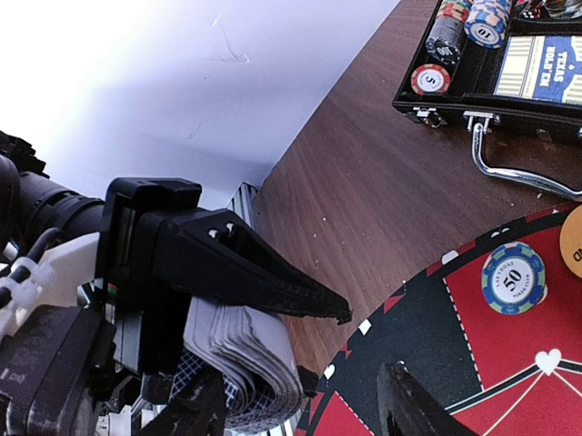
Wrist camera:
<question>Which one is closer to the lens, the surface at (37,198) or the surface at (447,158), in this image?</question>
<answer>The surface at (37,198) sits closer.</answer>
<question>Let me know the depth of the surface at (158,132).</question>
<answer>The camera is 514 mm from the surface at (158,132).</answer>
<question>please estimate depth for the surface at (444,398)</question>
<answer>167 mm.</answer>
